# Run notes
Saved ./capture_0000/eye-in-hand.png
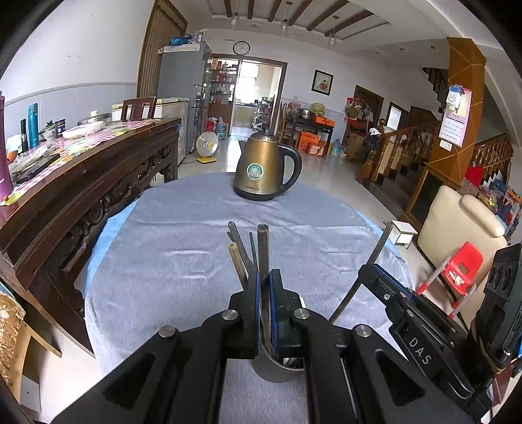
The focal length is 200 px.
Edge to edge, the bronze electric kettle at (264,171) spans 20.6 cm.
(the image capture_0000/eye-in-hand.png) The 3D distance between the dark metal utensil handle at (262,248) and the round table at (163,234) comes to 40.5 cm.
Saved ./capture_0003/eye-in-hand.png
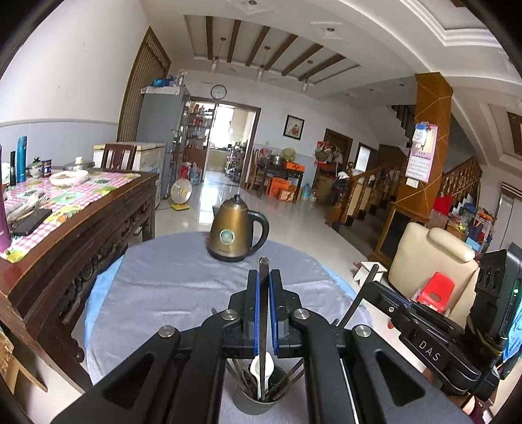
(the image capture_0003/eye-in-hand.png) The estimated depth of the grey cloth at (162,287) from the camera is 50.3 cm.
